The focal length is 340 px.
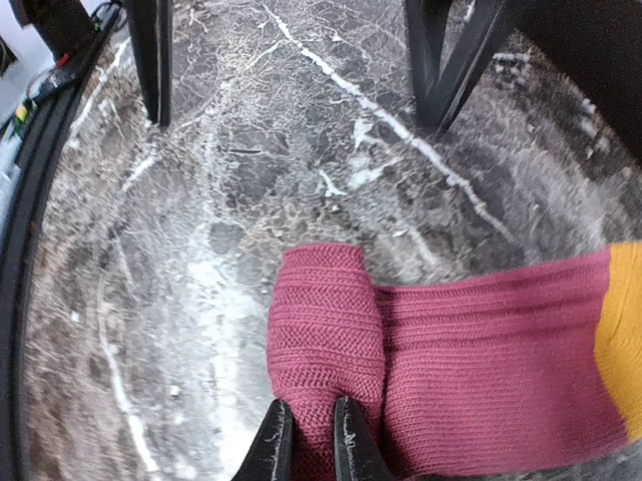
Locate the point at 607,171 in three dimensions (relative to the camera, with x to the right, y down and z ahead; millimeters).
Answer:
(149, -35, 126)

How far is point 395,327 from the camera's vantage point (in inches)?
4.32

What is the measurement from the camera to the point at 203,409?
112 mm

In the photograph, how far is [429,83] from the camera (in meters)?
0.117

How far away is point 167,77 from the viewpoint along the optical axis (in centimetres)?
7.4

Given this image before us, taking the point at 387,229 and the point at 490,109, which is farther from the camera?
the point at 490,109

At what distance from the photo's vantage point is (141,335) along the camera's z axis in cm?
13.0

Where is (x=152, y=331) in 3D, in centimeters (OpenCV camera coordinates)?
(-6.6, 3.8, 13.0)

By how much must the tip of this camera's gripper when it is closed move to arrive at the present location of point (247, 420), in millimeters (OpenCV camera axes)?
(-23, 11, 15)

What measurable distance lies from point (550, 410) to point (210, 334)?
126 millimetres

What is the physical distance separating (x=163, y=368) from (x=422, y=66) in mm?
157

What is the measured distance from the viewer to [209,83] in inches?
8.07

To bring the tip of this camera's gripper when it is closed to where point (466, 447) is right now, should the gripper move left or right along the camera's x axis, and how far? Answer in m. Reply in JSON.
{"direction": "right", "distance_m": 0.047}

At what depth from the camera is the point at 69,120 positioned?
0.754 feet

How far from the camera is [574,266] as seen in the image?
10.5 cm

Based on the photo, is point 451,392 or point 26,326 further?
point 26,326

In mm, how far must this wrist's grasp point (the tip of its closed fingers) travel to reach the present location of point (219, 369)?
43

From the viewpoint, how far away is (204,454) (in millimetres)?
104

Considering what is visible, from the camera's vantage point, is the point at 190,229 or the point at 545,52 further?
the point at 545,52

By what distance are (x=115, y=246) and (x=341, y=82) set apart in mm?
151

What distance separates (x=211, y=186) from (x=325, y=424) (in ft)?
0.399

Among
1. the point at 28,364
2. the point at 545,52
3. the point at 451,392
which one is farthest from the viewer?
the point at 545,52

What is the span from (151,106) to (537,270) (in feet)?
0.448

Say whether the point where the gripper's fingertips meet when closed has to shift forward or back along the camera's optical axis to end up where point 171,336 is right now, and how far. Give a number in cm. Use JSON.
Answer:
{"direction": "forward", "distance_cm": 3.4}

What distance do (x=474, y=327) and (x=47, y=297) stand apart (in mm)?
205

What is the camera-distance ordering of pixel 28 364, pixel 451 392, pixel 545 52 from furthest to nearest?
1. pixel 545 52
2. pixel 28 364
3. pixel 451 392

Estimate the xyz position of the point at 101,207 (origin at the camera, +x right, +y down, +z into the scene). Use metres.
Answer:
(-0.119, -0.019, 0.170)
